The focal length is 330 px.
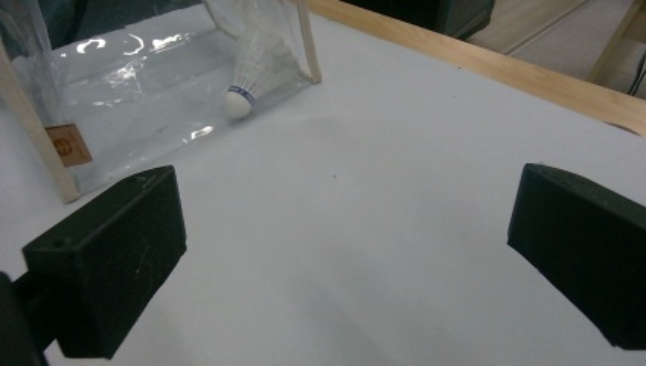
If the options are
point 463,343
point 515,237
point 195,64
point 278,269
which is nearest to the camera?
point 515,237

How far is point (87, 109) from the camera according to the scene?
1.099 ft

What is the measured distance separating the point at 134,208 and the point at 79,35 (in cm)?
49.4

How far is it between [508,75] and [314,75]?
22.4 centimetres

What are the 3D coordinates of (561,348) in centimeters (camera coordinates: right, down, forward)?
(12.2, 8.5, 16.8)

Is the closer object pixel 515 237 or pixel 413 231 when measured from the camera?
pixel 515 237

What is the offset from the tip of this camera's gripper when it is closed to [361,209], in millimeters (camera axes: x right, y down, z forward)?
(19, 12, 121)

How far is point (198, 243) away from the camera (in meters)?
0.221

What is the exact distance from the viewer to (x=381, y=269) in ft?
0.665

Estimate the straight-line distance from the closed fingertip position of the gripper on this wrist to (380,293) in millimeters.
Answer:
102

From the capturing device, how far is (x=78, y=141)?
0.230m

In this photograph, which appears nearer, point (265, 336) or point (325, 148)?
point (265, 336)

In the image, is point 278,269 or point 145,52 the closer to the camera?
point 278,269

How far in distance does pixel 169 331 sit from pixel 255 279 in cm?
5.3

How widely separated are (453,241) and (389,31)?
359 mm

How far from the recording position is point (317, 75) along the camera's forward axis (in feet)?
1.129

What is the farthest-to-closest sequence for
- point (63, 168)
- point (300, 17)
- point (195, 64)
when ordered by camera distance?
point (195, 64) → point (300, 17) → point (63, 168)

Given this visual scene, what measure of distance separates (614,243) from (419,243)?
15.1 centimetres

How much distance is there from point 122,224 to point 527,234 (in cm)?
9.4

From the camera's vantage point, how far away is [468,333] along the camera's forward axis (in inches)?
6.91

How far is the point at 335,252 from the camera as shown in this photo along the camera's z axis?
8.34 inches

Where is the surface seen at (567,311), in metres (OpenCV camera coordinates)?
(0.134, 0.071, 0.180)

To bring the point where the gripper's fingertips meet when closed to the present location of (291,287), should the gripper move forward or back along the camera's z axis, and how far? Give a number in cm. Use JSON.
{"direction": "forward", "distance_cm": 8.5}

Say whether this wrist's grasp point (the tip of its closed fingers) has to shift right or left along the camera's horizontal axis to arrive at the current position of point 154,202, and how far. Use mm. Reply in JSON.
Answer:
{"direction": "left", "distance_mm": 47}

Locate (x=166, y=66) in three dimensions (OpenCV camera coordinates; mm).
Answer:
(-182, -136, 385)

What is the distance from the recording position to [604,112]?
0.327 m

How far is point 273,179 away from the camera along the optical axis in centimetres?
25.7
